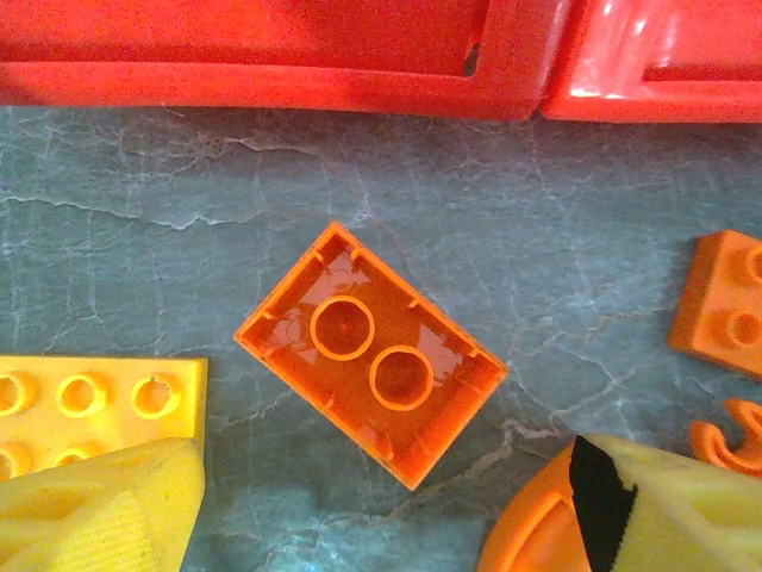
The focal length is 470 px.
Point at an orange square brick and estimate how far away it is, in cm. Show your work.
Position in the image: (342, 330)
Opposite edges: (284, 279), (461, 430)
Span in pixels = sqrt((461 - 284)^2 + (430 - 279)^2) = 233 px
Actual span: about 4.8 cm
Distance = focal length * actual span / span in pixels = 470 * 4.8 / 233 = 9.7 cm
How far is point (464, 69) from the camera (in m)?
0.088
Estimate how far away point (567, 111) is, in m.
0.095
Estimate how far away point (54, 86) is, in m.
0.090
